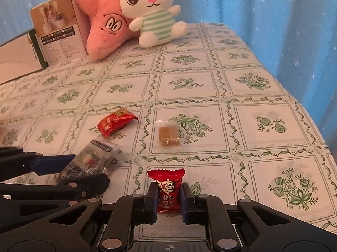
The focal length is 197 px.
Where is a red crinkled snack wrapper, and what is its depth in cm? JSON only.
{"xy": [117, 122], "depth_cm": 22.4}
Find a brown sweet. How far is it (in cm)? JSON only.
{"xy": [169, 134], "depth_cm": 21.3}
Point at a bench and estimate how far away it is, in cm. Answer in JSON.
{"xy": [262, 116], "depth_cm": 22.0}
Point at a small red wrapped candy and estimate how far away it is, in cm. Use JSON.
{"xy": [166, 190], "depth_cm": 13.1}
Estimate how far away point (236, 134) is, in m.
0.21
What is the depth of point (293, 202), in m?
0.14
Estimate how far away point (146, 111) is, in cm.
24.9
